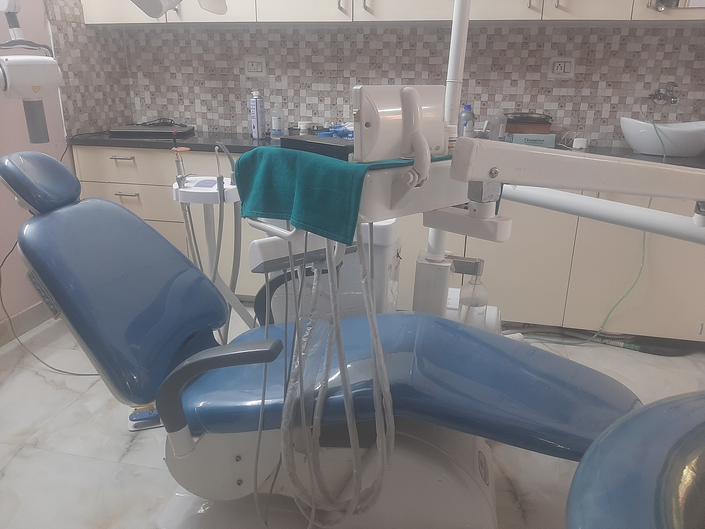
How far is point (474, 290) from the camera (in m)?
1.74
